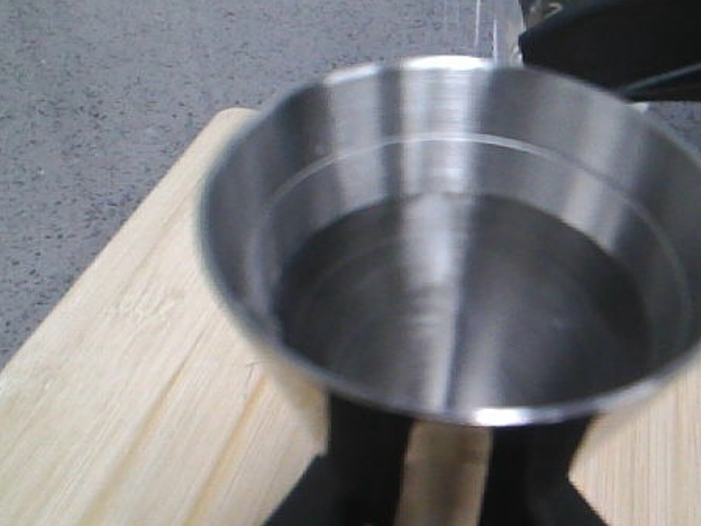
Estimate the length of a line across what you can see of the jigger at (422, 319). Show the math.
True size ≈ 4.6 cm
Endpoints: (333, 466), (569, 80)
Size in the image = √((569 − 333)² + (466 − 80)²) = 452 px
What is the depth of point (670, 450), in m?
0.21
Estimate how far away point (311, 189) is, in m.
0.08
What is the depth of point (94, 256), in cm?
27.8
